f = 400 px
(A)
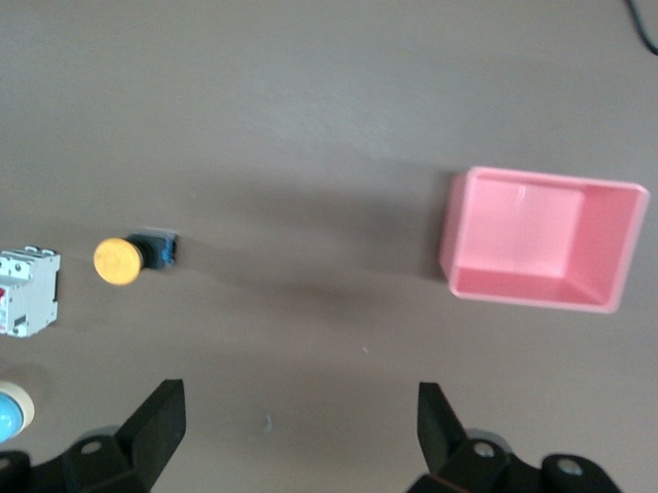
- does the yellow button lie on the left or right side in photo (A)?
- Left.
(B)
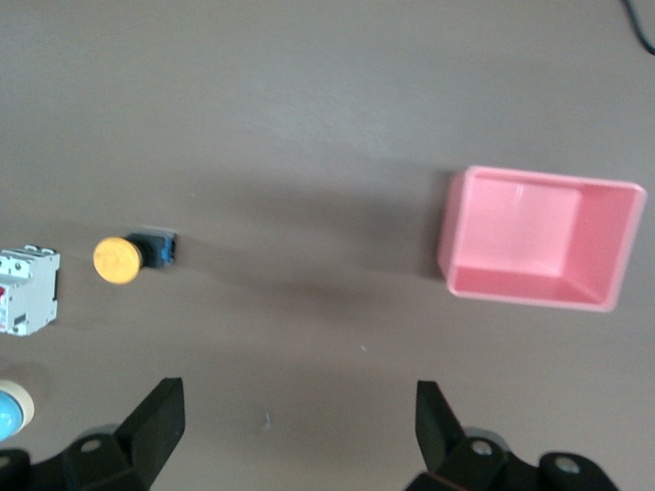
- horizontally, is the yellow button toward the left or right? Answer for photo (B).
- Left.
